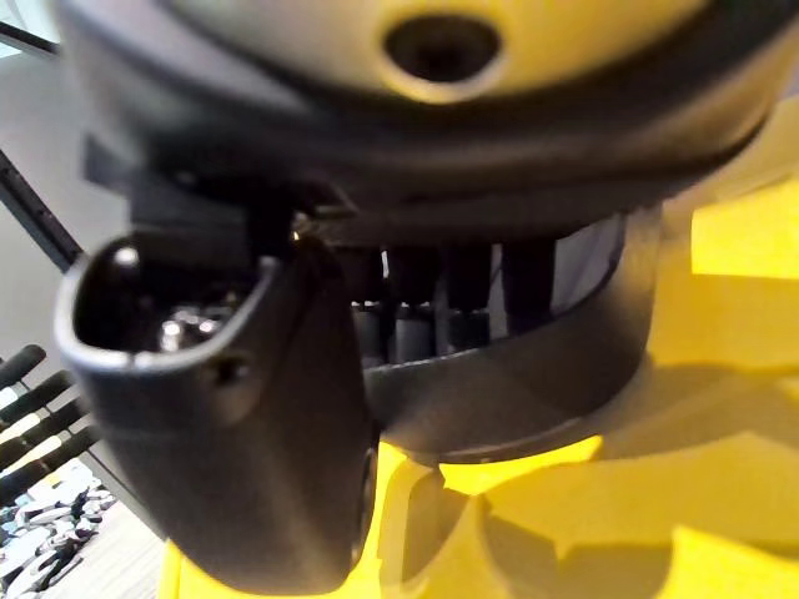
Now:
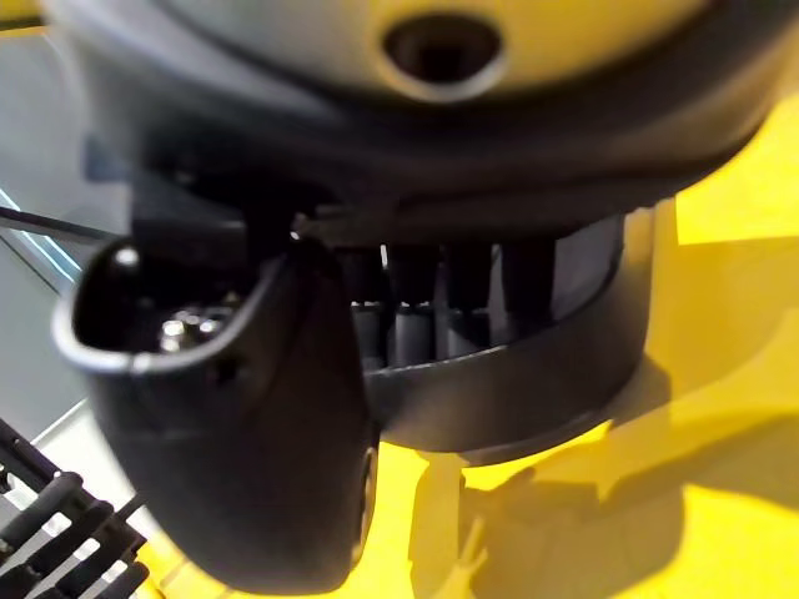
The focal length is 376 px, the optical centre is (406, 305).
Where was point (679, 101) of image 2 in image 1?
on the gripper
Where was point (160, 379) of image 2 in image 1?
on the gripper
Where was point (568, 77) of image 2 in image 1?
on the gripper
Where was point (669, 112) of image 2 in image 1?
on the gripper
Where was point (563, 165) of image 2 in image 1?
on the gripper
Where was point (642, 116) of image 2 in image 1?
on the gripper
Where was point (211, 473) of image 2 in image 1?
on the gripper
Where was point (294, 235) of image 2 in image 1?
on the gripper
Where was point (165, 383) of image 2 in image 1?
on the gripper
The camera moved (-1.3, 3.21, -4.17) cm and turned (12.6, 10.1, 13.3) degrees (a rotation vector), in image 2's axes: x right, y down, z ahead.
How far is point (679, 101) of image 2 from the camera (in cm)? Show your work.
Same point in image 1: it moves with the camera, so can't triangulate
Estimated depth ≈ 4.7 cm
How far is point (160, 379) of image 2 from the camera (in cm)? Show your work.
Same point in image 1: it moves with the camera, so can't triangulate
Estimated depth ≈ 4.5 cm
